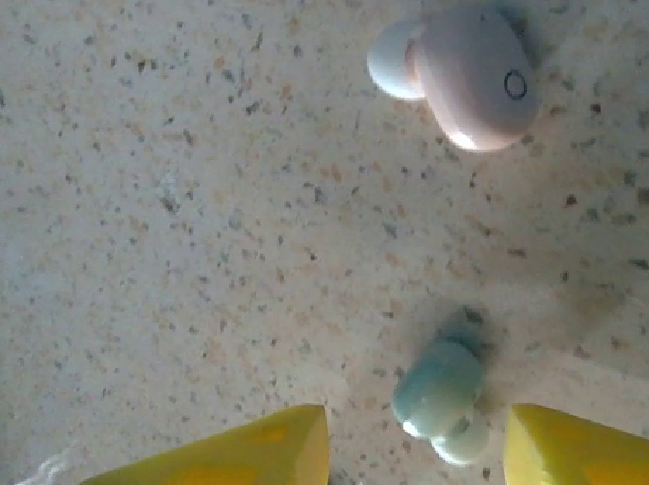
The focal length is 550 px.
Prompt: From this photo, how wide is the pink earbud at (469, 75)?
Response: Around 1.6cm, I'd say.

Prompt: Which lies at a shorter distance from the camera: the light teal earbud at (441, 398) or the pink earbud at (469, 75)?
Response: The pink earbud is closer.

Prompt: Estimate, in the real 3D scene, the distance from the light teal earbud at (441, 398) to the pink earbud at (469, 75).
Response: About 6.3cm.

